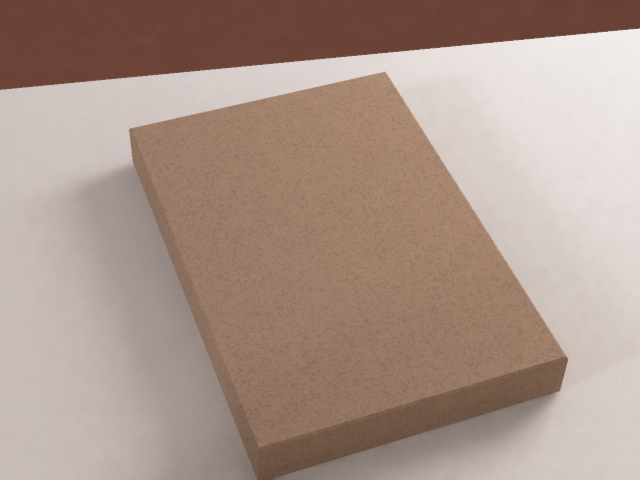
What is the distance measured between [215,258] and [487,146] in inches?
5.54

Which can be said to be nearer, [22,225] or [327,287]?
[327,287]

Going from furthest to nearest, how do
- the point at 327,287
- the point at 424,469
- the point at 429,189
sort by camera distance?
the point at 429,189 > the point at 327,287 > the point at 424,469

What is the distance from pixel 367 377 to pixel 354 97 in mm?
146

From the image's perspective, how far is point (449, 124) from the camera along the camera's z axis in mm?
545

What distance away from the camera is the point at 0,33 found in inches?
101.72

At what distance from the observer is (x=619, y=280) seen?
1.590 ft

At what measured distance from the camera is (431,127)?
544 mm

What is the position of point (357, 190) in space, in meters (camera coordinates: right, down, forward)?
(0.015, -0.019, 0.487)

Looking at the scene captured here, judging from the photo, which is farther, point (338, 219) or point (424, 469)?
point (338, 219)

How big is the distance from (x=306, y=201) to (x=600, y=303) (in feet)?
0.388

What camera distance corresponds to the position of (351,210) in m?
0.480

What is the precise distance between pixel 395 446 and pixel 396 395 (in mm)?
21

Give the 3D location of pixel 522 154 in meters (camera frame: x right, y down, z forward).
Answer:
(0.086, -0.036, 0.533)

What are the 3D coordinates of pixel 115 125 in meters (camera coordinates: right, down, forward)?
(-0.088, -0.049, 0.541)

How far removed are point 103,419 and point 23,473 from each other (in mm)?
33

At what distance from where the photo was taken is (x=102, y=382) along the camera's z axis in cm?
44.6

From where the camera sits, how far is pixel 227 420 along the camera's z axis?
43.6 centimetres

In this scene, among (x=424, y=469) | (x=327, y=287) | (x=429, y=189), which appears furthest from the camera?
(x=429, y=189)

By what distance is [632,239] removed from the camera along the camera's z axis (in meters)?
0.500

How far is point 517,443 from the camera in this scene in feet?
1.417

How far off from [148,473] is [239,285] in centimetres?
7.5

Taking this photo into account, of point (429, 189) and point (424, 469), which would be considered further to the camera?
point (429, 189)
